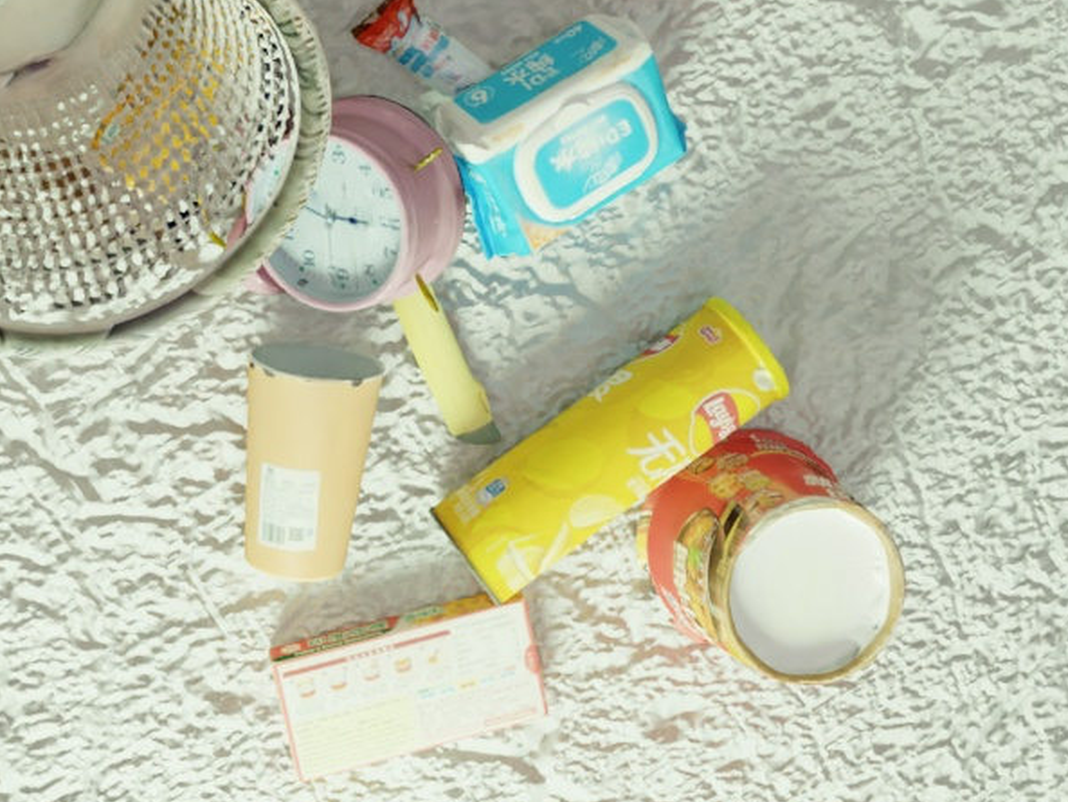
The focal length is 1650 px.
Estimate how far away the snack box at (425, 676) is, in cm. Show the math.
Edges: (283, 718), (538, 649)
Real span across the line of sight ≈ 15.7 cm
Apparent span = √((538 - 283)² + (718 - 649)²) = 264 px
Distance = focal length · real span / apparent span = 1650 · 15.7 / 264 = 98.1 cm
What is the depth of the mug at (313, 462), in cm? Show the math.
Edges: (321, 344), (274, 577)
Real span across the line of sight ≈ 13.5 cm
Apparent span = √((321 - 274)² + (577 - 344)²) = 238 px
Distance = focal length · real span / apparent span = 1650 · 13.5 / 238 = 93.6 cm
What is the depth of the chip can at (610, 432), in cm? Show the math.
Edges: (465, 557), (761, 338)
Real span across the line of sight ≈ 21.5 cm
Apparent span = √((761 - 465)² + (557 - 338)²) = 368 px
Distance = focal length · real span / apparent span = 1650 · 21.5 / 368 = 96.4 cm
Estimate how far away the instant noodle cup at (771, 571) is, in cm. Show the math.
Edges: (682, 469), (864, 666)
Real span across the line of sight ≈ 15.7 cm
Apparent span = √((864 - 682)² + (666 - 469)²) = 268 px
Distance = focal length · real span / apparent span = 1650 · 15.7 / 268 = 96.7 cm
